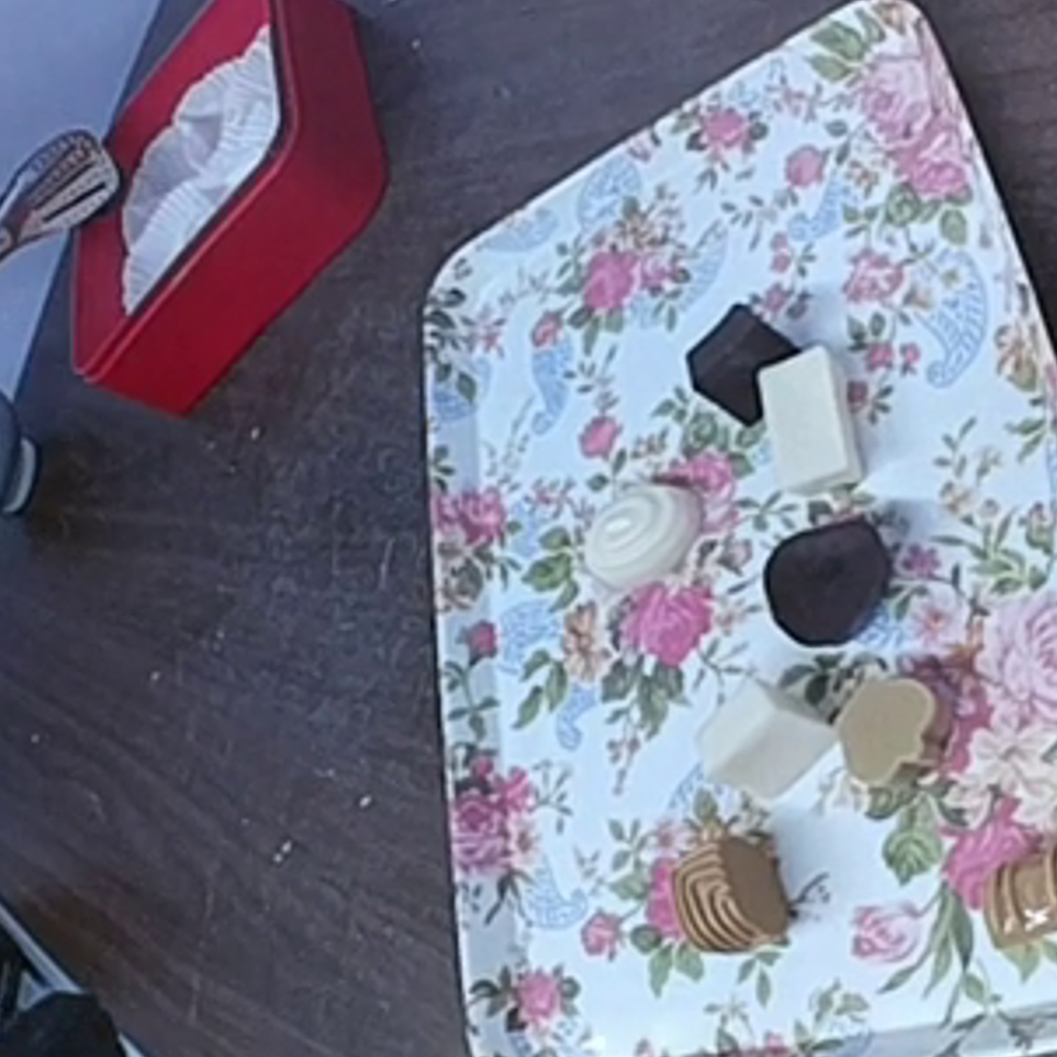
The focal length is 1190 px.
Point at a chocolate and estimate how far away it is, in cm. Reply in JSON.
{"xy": [827, 572], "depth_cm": 28.8}
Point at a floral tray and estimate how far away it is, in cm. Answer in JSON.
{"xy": [820, 194], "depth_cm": 35.0}
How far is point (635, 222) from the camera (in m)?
0.399
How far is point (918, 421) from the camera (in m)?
0.304
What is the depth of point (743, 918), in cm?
26.7
